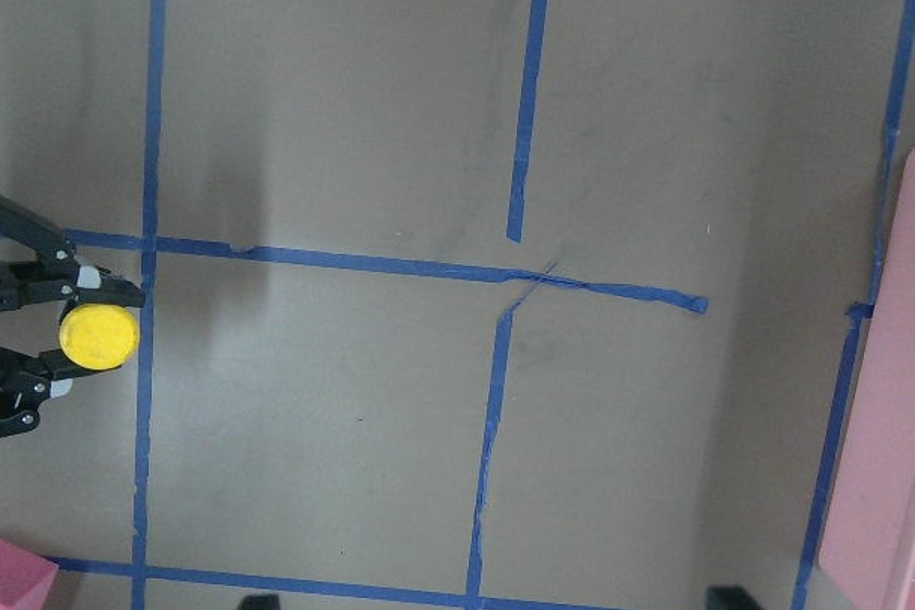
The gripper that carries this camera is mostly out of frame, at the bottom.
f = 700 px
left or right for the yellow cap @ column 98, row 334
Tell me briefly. Left for the yellow cap @ column 98, row 334.
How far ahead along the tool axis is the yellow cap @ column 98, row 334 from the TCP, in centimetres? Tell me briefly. Approx. 20.9 cm.
